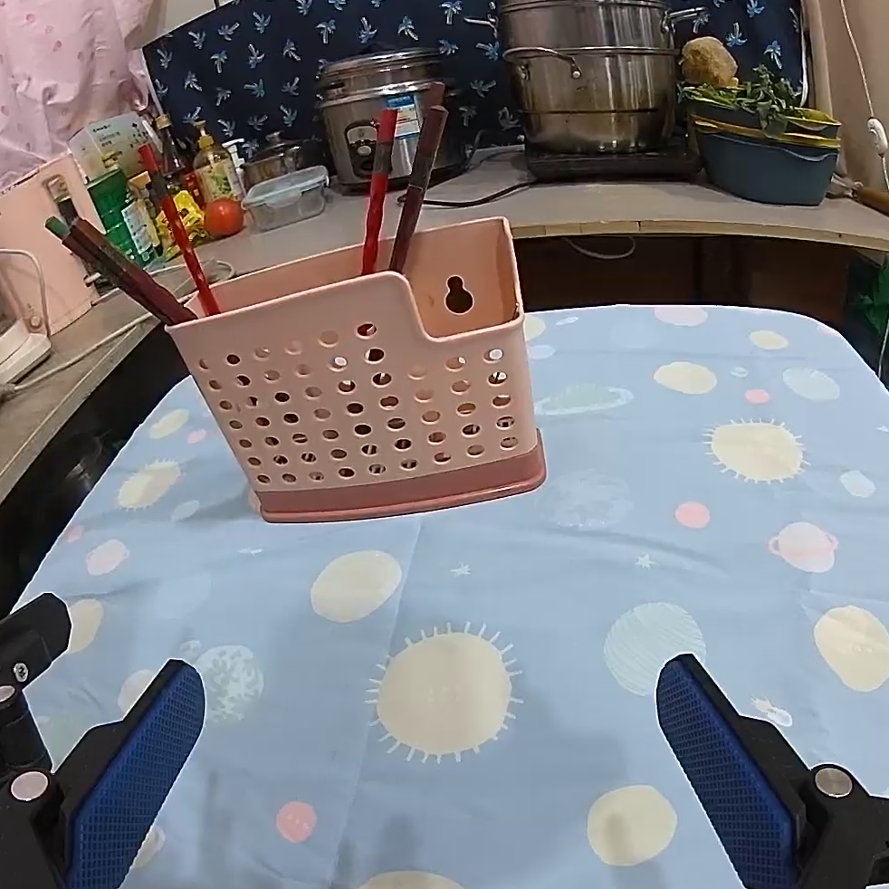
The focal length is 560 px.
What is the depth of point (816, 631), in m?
0.217
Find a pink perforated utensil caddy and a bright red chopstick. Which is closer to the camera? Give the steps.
Pink perforated utensil caddy: at (379, 393), depth ≈ 28.4 cm
Bright red chopstick: at (389, 115), depth ≈ 24.7 cm
Compare the depths: 24.7 < 28.4
Closer to the camera: bright red chopstick
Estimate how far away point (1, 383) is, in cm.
51.7
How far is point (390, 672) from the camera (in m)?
0.261
